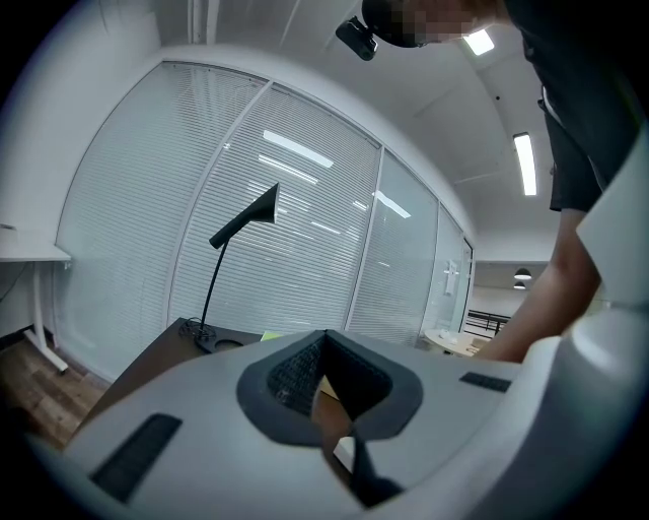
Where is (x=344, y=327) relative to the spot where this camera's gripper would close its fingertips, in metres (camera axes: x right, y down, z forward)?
(0.129, 0.420, 0.879)

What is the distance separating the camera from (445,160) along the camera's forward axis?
1.847m

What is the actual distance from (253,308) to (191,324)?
31.2 centimetres

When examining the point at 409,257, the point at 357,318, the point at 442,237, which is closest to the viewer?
the point at 357,318

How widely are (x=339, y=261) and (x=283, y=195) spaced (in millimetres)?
520

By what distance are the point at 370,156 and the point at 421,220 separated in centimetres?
82.2

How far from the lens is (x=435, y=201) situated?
1.585 metres

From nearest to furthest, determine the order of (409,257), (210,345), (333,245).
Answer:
(210,345) → (333,245) → (409,257)

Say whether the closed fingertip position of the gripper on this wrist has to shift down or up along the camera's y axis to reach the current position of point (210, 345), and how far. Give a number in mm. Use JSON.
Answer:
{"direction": "down", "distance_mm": 246}

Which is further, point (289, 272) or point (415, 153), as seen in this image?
point (415, 153)

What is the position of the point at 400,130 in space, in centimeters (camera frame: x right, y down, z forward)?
(85.2, -143.7, 132.2)

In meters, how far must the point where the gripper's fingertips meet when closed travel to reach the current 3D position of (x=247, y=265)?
0.741

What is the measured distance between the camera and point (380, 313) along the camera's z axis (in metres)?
1.140

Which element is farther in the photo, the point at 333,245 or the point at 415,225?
the point at 415,225

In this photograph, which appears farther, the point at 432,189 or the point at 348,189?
the point at 432,189

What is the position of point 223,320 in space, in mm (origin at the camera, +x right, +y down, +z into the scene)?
(-517, 320, 675)

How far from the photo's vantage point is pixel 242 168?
2.330 feet

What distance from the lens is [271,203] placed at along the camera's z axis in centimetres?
45.8

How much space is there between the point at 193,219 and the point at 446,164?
3212 mm

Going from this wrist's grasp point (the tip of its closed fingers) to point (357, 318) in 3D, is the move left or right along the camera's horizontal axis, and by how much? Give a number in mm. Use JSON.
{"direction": "right", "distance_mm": 228}

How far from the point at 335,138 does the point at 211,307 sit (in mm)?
1336

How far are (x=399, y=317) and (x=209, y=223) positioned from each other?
5.087ft

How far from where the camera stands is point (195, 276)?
2.029 ft

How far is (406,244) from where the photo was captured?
1.277 meters

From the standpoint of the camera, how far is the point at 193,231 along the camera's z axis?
0.612 m

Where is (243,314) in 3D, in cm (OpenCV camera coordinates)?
(-41.9, 29.3, 72.1)

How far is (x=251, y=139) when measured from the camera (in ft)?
2.356
